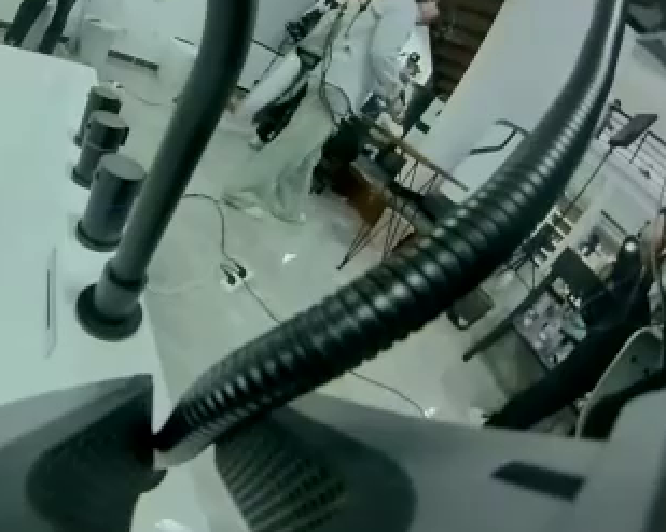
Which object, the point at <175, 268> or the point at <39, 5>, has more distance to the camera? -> The point at <39, 5>
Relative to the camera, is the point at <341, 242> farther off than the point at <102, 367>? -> Yes
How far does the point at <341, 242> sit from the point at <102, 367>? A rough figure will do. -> About 1947mm
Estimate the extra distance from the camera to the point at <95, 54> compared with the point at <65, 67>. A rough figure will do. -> About 1504mm
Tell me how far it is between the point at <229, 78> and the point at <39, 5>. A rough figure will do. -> About 2852mm
